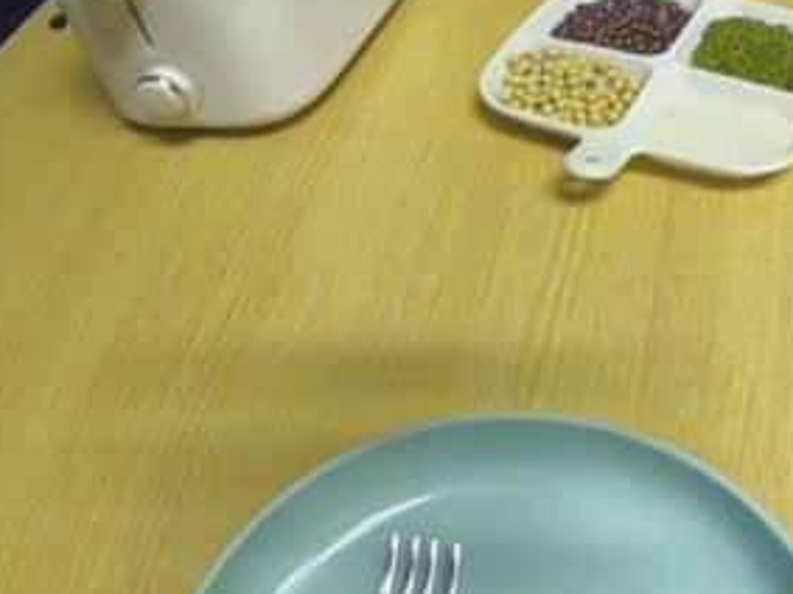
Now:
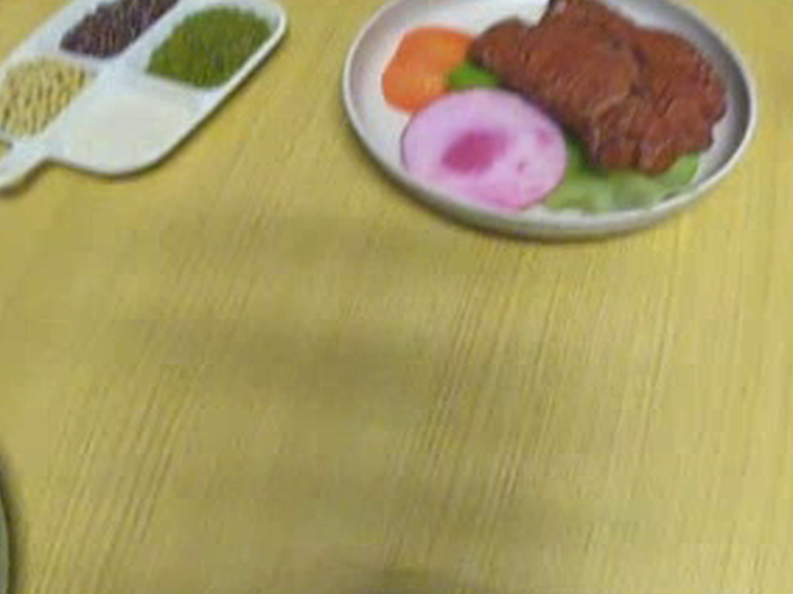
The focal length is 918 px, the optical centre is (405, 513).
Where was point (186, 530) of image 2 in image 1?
out of view
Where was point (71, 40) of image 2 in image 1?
[573, 35]
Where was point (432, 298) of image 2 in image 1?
out of view
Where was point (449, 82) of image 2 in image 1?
out of view
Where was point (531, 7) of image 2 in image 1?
out of view
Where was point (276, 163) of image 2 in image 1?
out of view
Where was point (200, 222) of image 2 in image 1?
out of view
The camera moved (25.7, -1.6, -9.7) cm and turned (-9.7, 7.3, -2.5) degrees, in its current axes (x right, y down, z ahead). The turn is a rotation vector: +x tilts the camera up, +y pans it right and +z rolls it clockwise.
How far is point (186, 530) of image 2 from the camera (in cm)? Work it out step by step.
In image 1: out of view, so can't triangulate
Estimated depth ≈ 37.7 cm
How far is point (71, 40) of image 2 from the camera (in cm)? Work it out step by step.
In image 1: (573, 35)
Lens distortion: too large to triangulate
Estimated depth ≈ 46.4 cm
